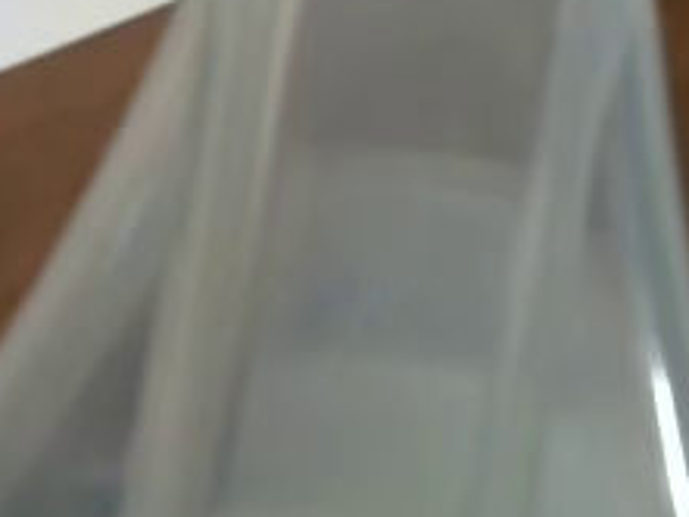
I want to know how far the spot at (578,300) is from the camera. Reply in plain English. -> The camera is separated from the spot at (578,300) by 43.0 cm.
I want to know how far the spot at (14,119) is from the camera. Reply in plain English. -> The camera is separated from the spot at (14,119) by 47.2 cm.
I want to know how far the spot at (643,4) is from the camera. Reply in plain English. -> The camera is separated from the spot at (643,4) by 48.0 cm.
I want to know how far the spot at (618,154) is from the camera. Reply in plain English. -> The camera is separated from the spot at (618,154) by 45.7 cm.
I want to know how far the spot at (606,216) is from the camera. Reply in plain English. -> The camera is separated from the spot at (606,216) by 44.6 cm.
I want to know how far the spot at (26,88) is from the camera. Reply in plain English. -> The camera is separated from the spot at (26,88) by 47.8 cm.
